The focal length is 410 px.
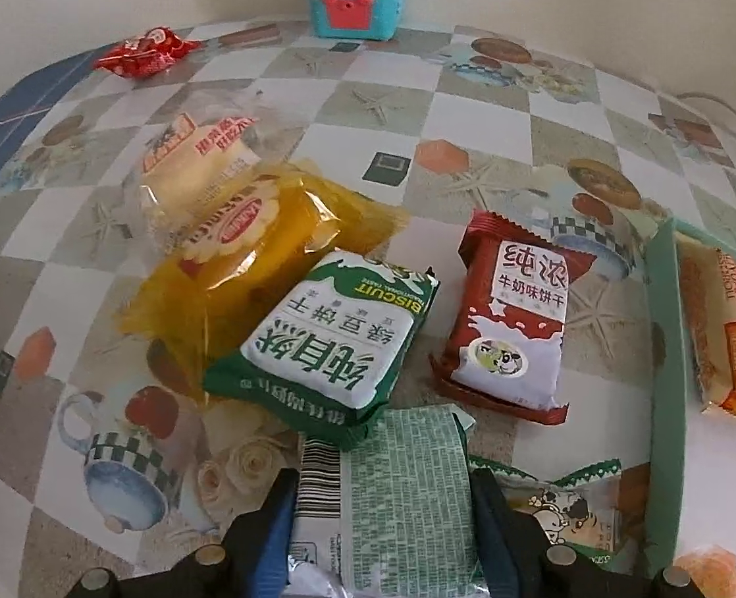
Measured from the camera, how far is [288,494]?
95mm

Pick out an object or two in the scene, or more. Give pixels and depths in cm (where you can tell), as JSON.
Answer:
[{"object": "teal-rimmed tray", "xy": [659, 368], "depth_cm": 14.5}, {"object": "orange cracker pack", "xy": [729, 328]}, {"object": "cartoon-print packet", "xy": [563, 519], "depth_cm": 10.5}, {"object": "green biscuit pack", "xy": [399, 519], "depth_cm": 9.4}]

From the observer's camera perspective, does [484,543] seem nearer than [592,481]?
Yes

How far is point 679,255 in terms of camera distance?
16.5 centimetres

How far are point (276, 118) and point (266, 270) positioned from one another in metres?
0.153

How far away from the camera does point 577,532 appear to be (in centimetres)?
10.3

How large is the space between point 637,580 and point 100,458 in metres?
0.190

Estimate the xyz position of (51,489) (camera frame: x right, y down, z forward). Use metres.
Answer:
(-0.144, 0.076, 0.125)

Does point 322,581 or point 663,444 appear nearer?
point 322,581

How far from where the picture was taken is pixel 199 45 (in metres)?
0.323

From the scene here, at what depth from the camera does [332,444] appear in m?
0.111

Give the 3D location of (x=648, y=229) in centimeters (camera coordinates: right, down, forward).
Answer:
(16.4, -4.9, 19.7)

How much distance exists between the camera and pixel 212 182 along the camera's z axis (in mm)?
156

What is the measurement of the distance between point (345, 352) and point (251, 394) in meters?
0.030

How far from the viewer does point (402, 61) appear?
0.917 feet

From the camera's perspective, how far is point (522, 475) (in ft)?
0.400

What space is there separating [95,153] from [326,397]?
275 millimetres

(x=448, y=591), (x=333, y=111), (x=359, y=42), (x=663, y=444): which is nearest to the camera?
(x=448, y=591)
